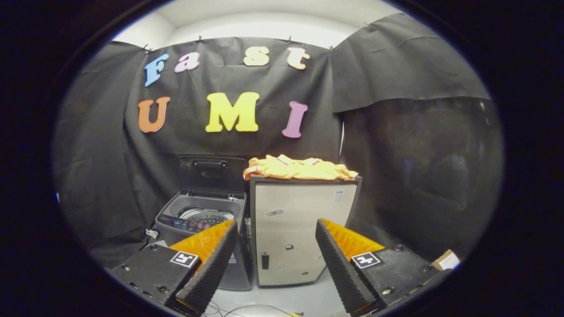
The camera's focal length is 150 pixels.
A string stretched from pixel (248, 111) to pixel (349, 163) would measure 0.80 meters.
Pixel (183, 199) is at a depth of 0.63 meters.
Out of pixel (349, 163) and pixel (295, 234), closest to the camera is pixel (295, 234).
The camera is separated from pixel (311, 92) by 1.04 meters.
